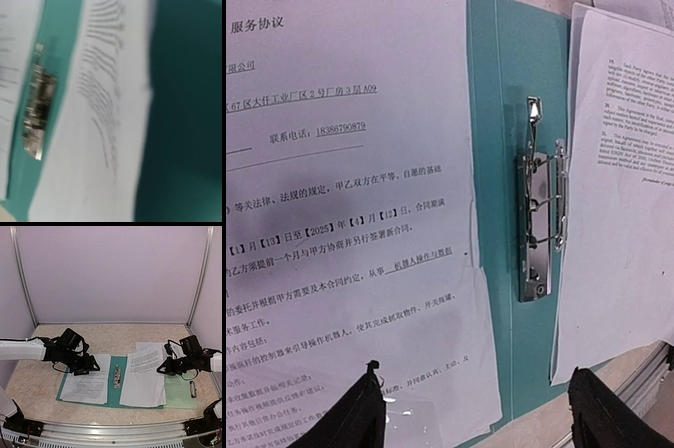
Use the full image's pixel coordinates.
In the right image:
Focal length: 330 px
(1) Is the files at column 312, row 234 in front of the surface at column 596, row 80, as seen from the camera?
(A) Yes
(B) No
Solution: (A)
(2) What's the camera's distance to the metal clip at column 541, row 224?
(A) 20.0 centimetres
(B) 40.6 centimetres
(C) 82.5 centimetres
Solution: (A)
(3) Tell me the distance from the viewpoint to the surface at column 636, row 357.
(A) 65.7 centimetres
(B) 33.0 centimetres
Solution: (B)
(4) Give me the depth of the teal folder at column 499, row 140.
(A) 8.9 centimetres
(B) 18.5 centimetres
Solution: (B)
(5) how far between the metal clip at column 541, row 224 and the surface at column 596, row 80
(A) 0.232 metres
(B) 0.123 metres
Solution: (B)
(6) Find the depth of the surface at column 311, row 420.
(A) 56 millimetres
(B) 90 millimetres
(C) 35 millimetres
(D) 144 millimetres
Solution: (D)
